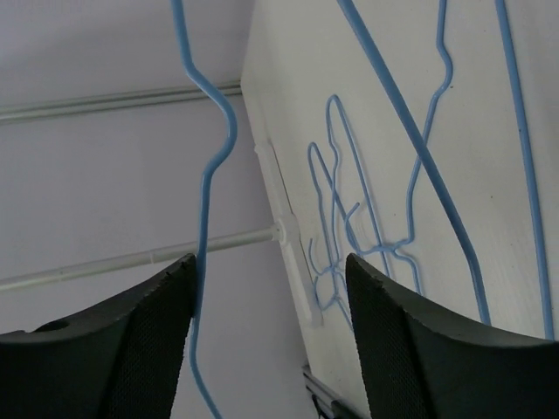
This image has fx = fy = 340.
Pixel (478,243) is further than pixel (358,258) by how much in centimetres? Number only. 9.7
Depth-wise, how much farther is pixel (266,336) than pixel (393,54) in centimetres? Number only. 52.3
From the camera's viewpoint, is pixel (362,312) closer in than pixel (238,249)? yep
I want to know how far pixel (72,20) is from the camera. Measure in centimetres. Number only. 60.0
What distance is there between pixel (72,20) and pixel (393,54) in centimetres? Number only. 59.9
Could you tell me how far apart pixel (238,249) and pixel (266,336) really are in centimetres? Number only. 21.6
Compute the norm of the vector from pixel (358,258) to pixel (478,243). Measure in centimetres. Number only. 14.3
